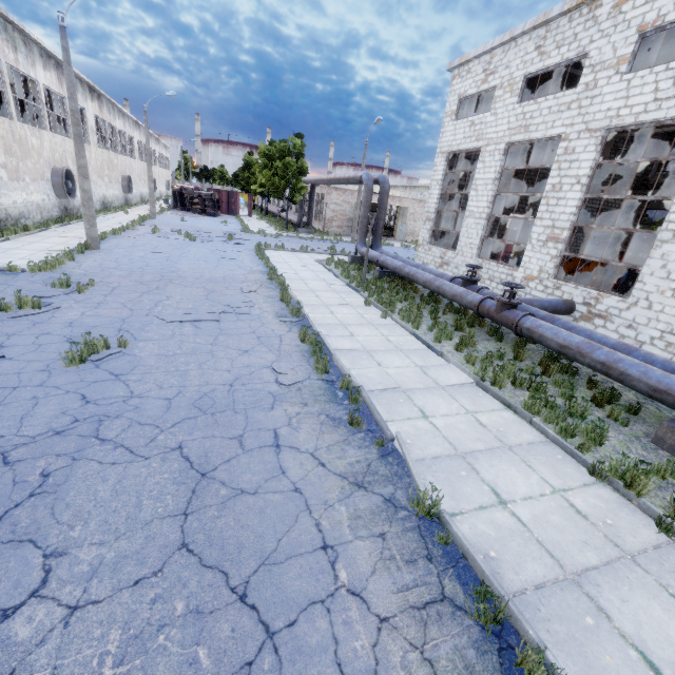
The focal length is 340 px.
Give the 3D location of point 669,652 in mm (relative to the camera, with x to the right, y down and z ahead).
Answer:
(3152, 2992, 3207)

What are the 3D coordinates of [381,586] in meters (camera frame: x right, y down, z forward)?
(0.45, 2.54, 3.44)

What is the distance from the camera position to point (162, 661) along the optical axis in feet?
8.86

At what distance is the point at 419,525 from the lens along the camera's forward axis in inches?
164

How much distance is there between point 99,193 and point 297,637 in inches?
1491

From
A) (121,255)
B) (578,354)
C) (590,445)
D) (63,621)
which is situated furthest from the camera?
(121,255)

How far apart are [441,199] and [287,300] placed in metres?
13.6

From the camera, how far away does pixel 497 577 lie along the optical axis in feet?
12.1

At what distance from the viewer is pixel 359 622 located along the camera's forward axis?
3.12 meters

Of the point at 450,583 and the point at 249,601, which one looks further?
the point at 450,583

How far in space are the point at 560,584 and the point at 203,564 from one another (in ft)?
12.6

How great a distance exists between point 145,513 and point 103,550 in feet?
1.61

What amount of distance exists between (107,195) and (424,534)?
39.9 metres

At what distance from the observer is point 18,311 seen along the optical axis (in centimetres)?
858

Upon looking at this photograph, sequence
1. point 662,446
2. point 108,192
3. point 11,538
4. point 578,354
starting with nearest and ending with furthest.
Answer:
point 11,538, point 662,446, point 578,354, point 108,192

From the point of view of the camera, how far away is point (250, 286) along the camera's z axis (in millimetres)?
13461

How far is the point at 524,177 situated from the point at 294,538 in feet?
84.9

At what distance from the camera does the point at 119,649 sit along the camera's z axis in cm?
274

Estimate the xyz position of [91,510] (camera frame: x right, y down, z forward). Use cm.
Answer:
(-279, 196, 382)

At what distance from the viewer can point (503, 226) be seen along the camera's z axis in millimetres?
23250

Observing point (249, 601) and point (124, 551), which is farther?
point (124, 551)

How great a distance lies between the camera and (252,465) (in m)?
4.74
